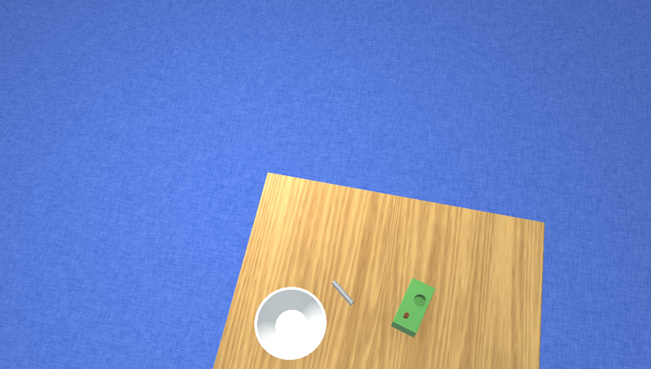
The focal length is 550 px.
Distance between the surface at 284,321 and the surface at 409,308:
215 mm
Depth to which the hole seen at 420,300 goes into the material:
16 mm
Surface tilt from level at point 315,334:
49 degrees
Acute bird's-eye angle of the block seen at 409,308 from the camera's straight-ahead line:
28 degrees
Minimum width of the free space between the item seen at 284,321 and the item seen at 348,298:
49 mm
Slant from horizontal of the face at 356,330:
0 degrees
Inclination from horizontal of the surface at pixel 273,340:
45 degrees
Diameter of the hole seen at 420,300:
21 mm
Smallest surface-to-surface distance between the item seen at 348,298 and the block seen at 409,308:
74 mm
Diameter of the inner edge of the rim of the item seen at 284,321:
111 mm
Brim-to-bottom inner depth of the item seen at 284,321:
31 mm
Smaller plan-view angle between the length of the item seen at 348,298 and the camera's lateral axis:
50 degrees
